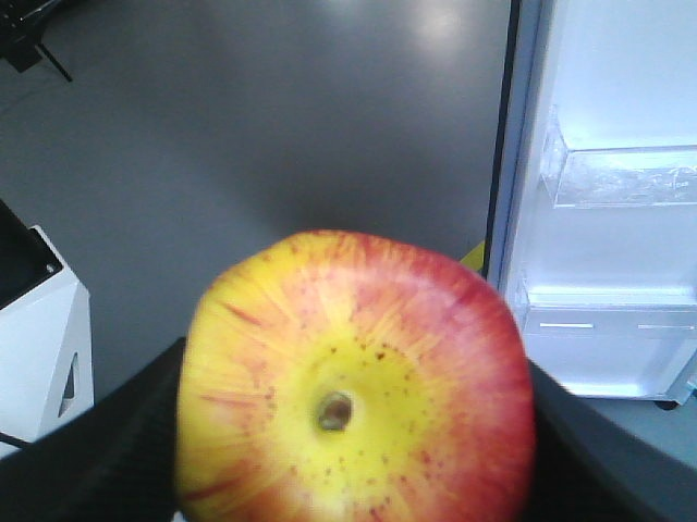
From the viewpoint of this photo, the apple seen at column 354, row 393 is 3.6 inches away.
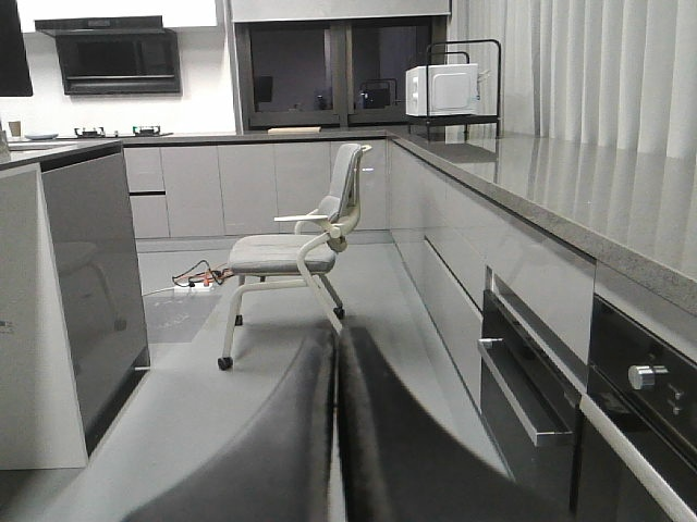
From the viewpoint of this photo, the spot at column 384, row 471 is 2.6 inches away.
